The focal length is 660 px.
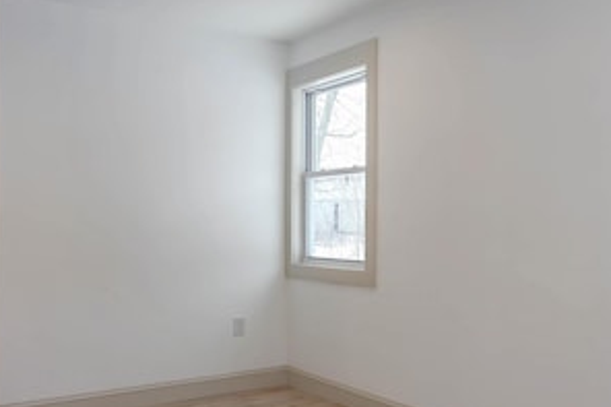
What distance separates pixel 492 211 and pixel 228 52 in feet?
7.72

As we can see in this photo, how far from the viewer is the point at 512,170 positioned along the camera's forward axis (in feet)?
10.2

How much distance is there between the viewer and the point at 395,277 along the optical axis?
383 centimetres

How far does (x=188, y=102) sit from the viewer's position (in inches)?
180

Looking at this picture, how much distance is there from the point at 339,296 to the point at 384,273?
506mm

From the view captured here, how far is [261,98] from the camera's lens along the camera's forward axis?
15.9 feet

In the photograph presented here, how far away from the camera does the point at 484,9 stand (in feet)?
10.9

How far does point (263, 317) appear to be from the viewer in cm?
479

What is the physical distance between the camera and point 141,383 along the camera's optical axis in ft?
14.2

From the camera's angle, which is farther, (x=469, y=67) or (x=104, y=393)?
(x=104, y=393)

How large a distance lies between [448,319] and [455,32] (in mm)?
1517

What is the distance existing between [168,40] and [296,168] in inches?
47.1

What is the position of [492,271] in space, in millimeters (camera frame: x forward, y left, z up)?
(3191, -932, -340)

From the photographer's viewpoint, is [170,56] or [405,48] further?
[170,56]

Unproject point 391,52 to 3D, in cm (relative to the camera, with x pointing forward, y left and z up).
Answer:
(394, -52, 88)

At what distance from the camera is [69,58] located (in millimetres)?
4200

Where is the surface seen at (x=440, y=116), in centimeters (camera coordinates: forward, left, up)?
(357, -74, 47)

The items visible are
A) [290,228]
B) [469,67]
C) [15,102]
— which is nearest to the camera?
[469,67]

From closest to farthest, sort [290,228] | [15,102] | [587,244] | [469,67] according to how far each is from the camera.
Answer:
1. [587,244]
2. [469,67]
3. [15,102]
4. [290,228]

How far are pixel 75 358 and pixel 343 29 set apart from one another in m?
2.66

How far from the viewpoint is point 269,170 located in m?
4.86

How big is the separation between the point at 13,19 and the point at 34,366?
2002 millimetres
